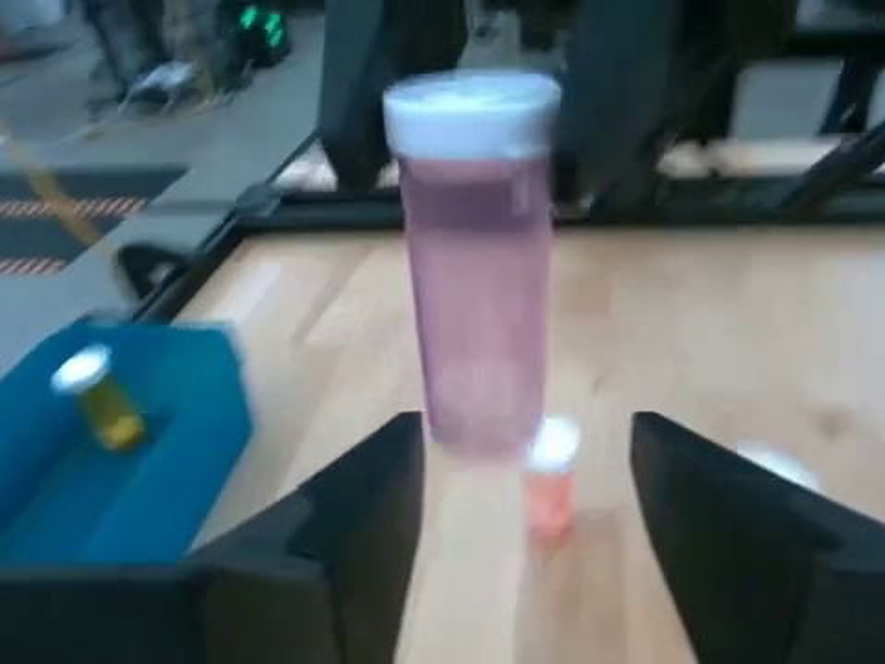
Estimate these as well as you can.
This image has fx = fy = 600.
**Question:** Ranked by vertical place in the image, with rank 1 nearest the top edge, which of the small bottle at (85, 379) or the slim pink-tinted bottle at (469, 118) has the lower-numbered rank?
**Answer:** The slim pink-tinted bottle

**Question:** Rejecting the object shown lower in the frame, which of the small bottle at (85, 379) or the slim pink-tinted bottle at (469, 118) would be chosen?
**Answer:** The slim pink-tinted bottle

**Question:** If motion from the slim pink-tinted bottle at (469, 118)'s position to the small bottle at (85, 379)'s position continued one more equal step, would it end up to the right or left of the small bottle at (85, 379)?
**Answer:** Left

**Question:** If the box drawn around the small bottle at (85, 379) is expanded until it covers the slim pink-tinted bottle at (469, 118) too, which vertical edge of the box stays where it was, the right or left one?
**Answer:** Left

